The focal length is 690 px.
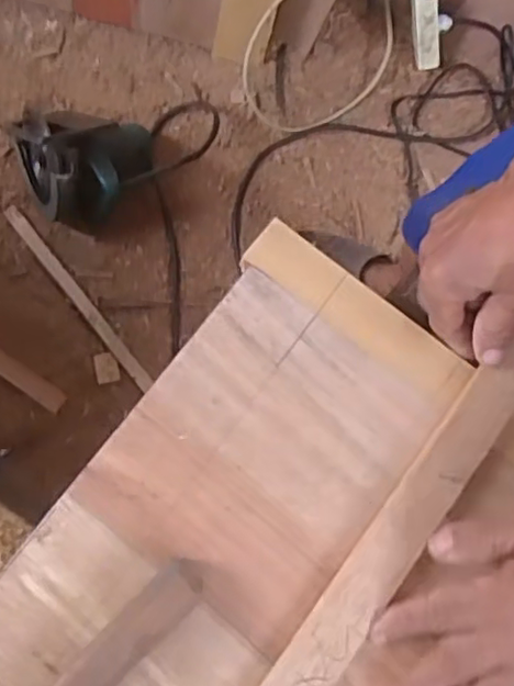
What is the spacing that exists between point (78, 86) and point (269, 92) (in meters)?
0.34

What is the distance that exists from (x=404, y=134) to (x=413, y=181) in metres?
0.09

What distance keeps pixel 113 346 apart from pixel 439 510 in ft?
2.42

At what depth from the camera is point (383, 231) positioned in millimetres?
1209

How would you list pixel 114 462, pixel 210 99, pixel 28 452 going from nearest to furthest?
pixel 114 462 < pixel 28 452 < pixel 210 99

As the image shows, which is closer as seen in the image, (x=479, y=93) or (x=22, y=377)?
(x=22, y=377)

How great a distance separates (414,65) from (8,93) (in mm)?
763

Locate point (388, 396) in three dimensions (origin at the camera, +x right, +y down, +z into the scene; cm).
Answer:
(9.0, 3.4, 50.3)

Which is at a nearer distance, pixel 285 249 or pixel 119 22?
pixel 285 249

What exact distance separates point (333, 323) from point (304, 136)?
2.647ft

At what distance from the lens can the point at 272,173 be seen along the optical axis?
1.17 meters

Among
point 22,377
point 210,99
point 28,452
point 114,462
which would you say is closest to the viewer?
point 114,462

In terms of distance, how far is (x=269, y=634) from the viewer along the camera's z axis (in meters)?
0.47

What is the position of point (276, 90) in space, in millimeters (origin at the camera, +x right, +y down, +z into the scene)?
(34, -466, 1222)

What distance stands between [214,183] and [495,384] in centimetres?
78.4

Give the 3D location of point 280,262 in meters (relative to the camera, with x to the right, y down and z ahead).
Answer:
(0.016, -0.060, 0.499)

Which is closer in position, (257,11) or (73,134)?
(73,134)

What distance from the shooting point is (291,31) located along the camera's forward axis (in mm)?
1155

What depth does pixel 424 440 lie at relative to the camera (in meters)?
0.50

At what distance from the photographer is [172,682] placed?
45.6 cm

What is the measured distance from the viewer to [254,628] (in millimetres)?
468

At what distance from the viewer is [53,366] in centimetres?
111.0

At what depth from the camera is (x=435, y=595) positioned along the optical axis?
1.500ft
